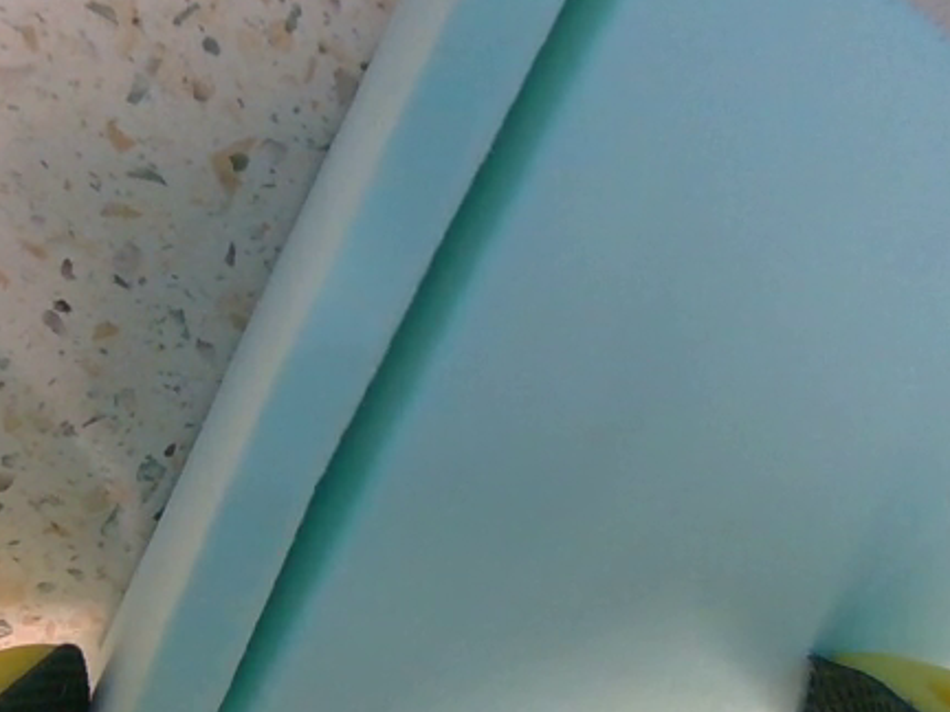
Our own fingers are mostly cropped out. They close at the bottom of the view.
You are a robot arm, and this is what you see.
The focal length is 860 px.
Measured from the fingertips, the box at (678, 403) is 0.042 m away.
